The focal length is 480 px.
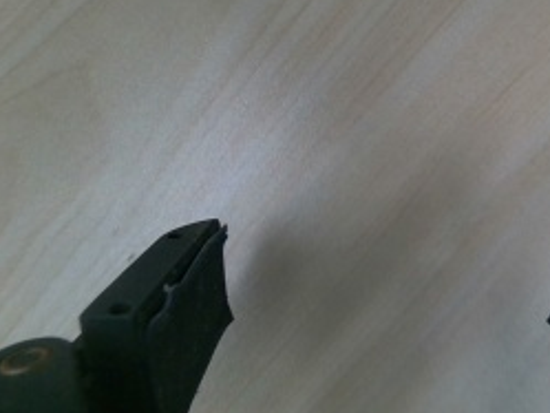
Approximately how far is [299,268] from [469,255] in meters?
0.049

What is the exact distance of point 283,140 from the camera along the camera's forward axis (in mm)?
134

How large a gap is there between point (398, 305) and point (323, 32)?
7.9 cm

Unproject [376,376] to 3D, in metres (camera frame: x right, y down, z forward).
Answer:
(0.029, 0.049, 0.134)

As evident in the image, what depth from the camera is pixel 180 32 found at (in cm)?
13.6

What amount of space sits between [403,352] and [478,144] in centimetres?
6.3

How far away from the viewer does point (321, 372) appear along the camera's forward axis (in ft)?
0.447

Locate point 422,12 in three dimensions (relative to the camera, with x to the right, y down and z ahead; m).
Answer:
(0.041, -0.054, 0.129)

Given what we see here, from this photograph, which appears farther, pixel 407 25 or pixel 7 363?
pixel 407 25

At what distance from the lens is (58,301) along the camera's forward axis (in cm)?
14.3

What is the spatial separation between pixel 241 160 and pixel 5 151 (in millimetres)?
64

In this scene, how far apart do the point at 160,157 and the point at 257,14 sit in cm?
4.7

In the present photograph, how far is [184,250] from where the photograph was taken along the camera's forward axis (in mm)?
87

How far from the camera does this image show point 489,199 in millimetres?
129

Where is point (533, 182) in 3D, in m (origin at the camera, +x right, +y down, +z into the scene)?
(0.073, -0.007, 0.127)

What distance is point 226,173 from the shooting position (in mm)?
136

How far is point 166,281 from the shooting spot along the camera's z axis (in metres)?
0.078

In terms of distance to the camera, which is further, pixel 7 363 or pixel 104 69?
pixel 104 69

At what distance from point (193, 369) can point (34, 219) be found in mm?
81

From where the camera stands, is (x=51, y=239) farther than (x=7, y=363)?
Yes

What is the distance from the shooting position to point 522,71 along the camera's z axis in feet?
0.416
